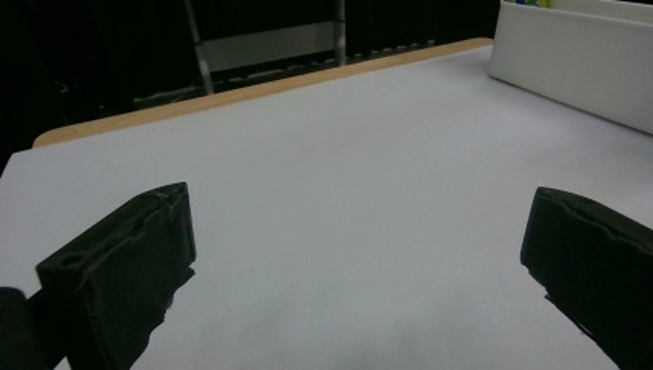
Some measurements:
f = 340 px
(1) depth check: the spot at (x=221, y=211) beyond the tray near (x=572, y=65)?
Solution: no
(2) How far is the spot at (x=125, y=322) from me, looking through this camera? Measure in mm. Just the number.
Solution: 64
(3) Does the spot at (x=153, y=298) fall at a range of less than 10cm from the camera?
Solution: yes
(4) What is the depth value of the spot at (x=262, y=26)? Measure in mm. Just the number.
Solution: 1908
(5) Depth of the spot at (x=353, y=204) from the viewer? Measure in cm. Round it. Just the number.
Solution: 26
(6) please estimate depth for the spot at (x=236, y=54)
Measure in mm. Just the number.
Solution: 1684
